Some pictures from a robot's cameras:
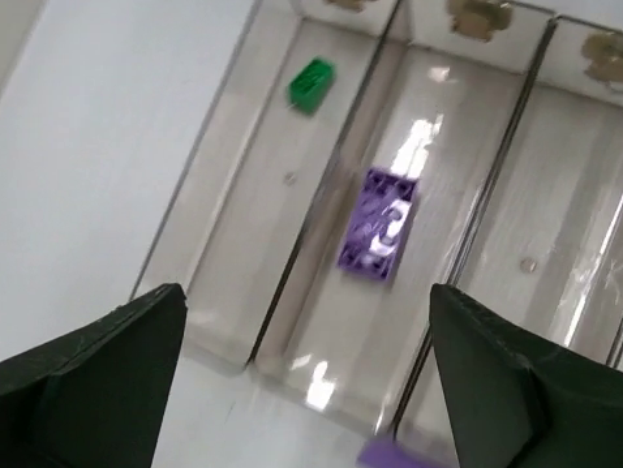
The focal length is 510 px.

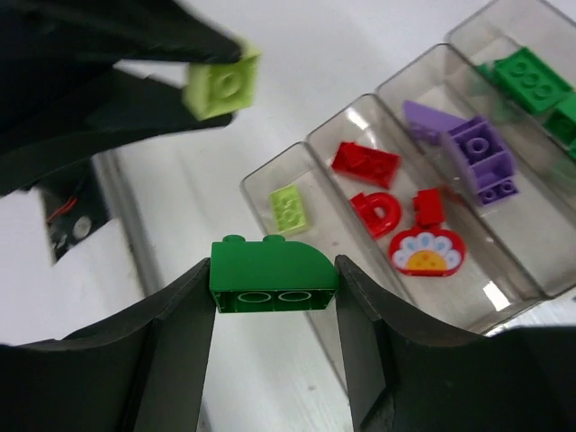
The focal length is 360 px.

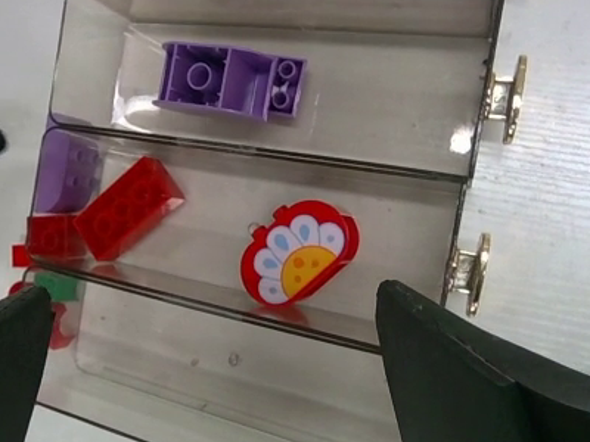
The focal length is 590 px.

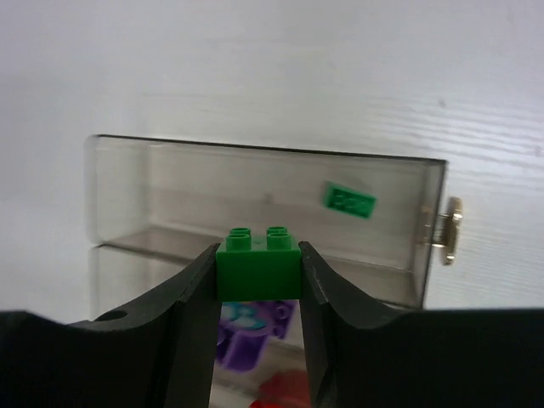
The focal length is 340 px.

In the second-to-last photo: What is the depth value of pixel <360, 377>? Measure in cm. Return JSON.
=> {"answer_cm": 32.5}
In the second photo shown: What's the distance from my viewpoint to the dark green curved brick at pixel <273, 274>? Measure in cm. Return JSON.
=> {"answer_cm": 12.7}
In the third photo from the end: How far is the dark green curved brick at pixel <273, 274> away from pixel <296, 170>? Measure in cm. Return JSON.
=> {"answer_cm": 29.1}
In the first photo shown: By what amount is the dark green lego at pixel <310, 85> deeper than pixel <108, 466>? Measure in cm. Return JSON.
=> {"answer_cm": 23.3}
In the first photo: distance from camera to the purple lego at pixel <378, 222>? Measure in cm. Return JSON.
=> {"answer_cm": 30.1}
